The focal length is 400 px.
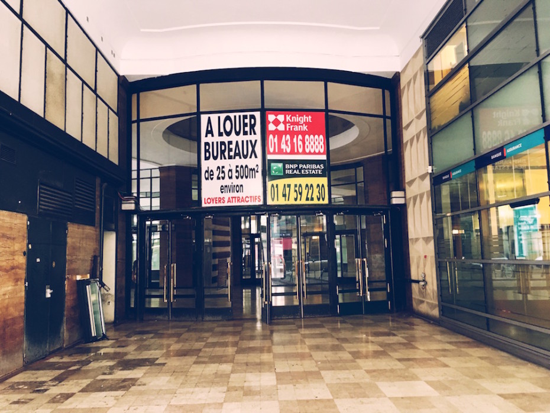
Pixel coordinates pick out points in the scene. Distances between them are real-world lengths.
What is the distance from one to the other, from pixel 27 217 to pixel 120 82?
4664mm

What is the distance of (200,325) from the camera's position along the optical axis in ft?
27.1

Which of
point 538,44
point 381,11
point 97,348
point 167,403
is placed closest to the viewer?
point 167,403

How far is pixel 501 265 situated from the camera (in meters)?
5.95

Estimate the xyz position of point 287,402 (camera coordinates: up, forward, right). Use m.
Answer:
(-2.05, 4.14, 0.13)

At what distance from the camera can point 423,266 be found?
8.41 metres

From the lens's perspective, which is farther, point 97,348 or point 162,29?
point 162,29

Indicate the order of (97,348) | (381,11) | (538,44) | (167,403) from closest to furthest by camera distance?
1. (167,403)
2. (538,44)
3. (97,348)
4. (381,11)

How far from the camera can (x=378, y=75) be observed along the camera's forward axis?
384 inches

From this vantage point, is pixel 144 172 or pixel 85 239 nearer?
pixel 85 239

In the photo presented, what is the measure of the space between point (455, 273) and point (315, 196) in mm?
3245

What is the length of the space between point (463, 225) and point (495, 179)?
1.21 metres

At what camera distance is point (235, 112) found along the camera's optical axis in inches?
356

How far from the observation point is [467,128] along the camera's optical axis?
22.4 feet

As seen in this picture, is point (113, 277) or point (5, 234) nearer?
point (5, 234)

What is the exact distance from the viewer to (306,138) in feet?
29.7

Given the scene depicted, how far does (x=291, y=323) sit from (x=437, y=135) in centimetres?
484

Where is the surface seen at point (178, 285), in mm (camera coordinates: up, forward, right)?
(-1778, 8898, -2177)

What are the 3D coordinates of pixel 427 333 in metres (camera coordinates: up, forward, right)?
(-2.27, 7.09, 2.74)

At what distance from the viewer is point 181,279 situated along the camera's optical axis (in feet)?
28.9

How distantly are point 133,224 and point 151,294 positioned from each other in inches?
67.5

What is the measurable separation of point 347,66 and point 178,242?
5730 mm

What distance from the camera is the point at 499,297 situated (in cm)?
605
